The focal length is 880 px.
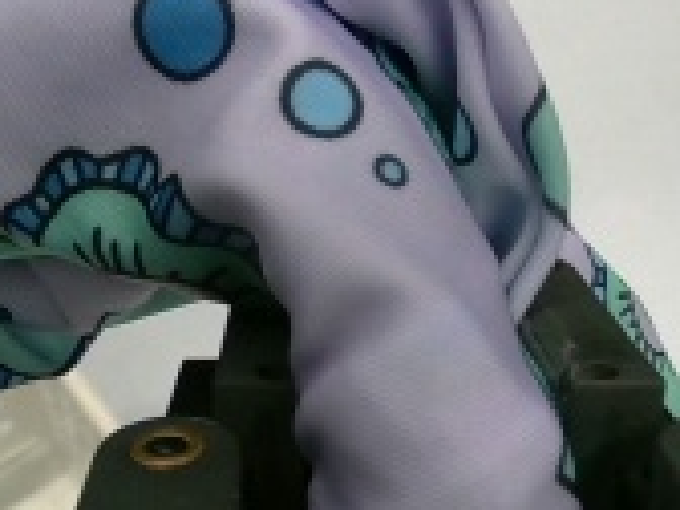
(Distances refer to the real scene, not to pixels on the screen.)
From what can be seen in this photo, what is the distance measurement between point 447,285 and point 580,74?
414 millimetres

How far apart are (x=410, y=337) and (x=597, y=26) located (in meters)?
0.455

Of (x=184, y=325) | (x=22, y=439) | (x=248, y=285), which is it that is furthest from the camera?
(x=184, y=325)

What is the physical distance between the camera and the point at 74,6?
83 millimetres

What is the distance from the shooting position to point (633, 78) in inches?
18.44

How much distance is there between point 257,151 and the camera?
0.082m

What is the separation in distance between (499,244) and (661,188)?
0.351 meters

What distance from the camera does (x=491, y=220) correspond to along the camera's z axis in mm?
100

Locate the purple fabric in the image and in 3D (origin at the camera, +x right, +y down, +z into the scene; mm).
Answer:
(91, 135), at (-24, -12, 87)

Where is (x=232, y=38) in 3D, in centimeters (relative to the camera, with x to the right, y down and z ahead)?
(-1.0, -2.0, 8.3)

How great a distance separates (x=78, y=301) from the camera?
4.47 inches

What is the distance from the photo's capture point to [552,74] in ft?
1.517

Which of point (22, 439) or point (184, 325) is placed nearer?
point (22, 439)

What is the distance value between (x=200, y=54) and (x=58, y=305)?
0.047 metres

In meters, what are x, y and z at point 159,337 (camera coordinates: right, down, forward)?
(-0.071, 0.033, 0.345)

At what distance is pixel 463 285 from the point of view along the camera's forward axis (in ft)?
0.264

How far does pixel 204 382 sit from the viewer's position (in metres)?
0.092

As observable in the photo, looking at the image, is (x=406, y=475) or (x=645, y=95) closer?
(x=406, y=475)
